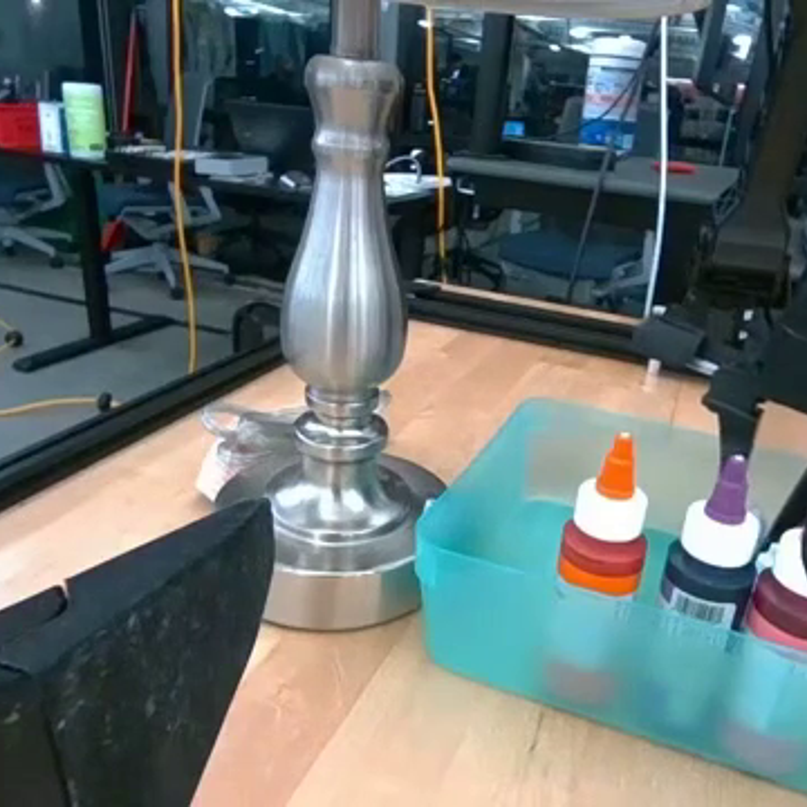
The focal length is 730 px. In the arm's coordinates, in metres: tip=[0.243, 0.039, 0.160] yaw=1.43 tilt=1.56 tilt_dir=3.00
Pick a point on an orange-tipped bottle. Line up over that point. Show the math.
Orange-tipped bottle: at (606, 527)
Spot straight below the gripper: below the image
Offset right in the image ≈ 0.053 m
Offset up in the image ≈ 0.165 m
Image right, in the arm's axes = (cos(yaw), sin(yaw)) = (cos(1.43), sin(1.43)) = (0.140, 0.990)
Image up, in the arm's axes = (-sin(yaw), cos(yaw)) = (-0.990, 0.140)
Move = offset right * image right + offset up * image up = 0.053 * (0.140, 0.990) + 0.165 * (-0.990, 0.140) = (-0.156, 0.076) m
New position = tip + move = (0.243, 0.039) + (-0.156, 0.076) = (0.087, 0.115) m
Distance to move = sqrt((-0.156)^2 + 0.076^2) = 0.174 m
Lined up to begin with (within 0.02 m)? 0.174 >= 0.02, so no
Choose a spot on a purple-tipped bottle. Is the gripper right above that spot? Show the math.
Purple-tipped bottle: at (722, 539)
Spot straight below the gripper: below the image
Offset right in the image ≈ 0.095 m
Offset up in the image ≈ 0.150 m
Image right, in the arm's axes = (cos(yaw), sin(yaw)) = (cos(1.43), sin(1.43)) = (0.140, 0.990)
Image up, in the arm's axes = (-sin(yaw), cos(yaw)) = (-0.990, 0.140)
Move = offset right * image right + offset up * image up = 0.095 * (0.140, 0.990) + 0.150 * (-0.990, 0.140) = (-0.135, 0.115) m
New position = tip + move = (0.243, 0.039) + (-0.135, 0.115) = (0.108, 0.154) m
Distance to move = sqrt((-0.135)^2 + 0.115^2) = 0.177 m
Lined up (within 0.02 m)? 0.177 >= 0.02, so no
